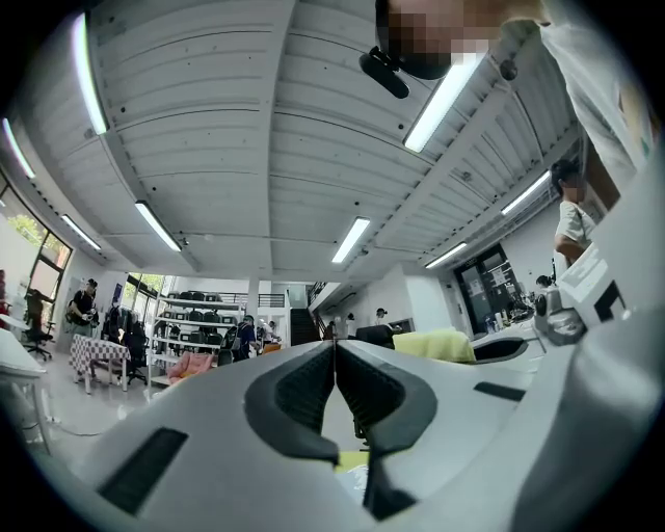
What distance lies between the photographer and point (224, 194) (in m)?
1.766

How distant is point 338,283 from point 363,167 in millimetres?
3409

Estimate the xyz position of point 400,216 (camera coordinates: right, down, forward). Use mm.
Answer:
(1078, -767, 2341)

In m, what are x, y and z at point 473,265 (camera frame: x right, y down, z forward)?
(4.591, 0.029, 4.148)

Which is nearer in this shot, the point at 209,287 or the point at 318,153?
the point at 318,153

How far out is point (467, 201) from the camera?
222.4 cm

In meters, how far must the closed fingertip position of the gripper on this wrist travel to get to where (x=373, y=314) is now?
5.046

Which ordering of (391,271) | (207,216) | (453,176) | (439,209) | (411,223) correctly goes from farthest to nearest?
(391,271) → (411,223) → (439,209) → (207,216) → (453,176)

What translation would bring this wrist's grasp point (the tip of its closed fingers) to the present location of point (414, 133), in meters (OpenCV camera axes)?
(0.684, -1.176, 0.913)

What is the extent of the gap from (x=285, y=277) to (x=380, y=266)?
8.499 feet

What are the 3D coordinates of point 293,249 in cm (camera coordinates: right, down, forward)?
(-81.2, -30.4, 318.0)

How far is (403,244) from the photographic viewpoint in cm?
342.5

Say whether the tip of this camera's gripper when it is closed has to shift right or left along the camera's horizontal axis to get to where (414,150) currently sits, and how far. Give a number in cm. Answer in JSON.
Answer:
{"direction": "right", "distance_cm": 73.6}

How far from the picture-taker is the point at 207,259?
3.021m

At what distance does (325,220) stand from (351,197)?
58.5 centimetres

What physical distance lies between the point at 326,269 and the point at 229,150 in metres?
3.356

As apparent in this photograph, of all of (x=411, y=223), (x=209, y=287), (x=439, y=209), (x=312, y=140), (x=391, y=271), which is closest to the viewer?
(x=312, y=140)

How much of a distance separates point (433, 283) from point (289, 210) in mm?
4305

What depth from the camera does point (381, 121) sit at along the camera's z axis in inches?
47.47

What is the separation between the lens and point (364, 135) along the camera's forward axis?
4.436ft

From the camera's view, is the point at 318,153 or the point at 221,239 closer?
the point at 318,153

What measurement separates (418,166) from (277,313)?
642.9cm

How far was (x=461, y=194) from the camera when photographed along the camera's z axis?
2102 millimetres

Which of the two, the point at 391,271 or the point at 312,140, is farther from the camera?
the point at 391,271

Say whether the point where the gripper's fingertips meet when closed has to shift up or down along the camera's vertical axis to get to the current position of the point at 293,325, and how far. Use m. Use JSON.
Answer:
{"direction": "down", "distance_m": 2.430}

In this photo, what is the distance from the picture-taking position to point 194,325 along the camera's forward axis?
7.982 feet

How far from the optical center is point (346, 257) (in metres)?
3.683
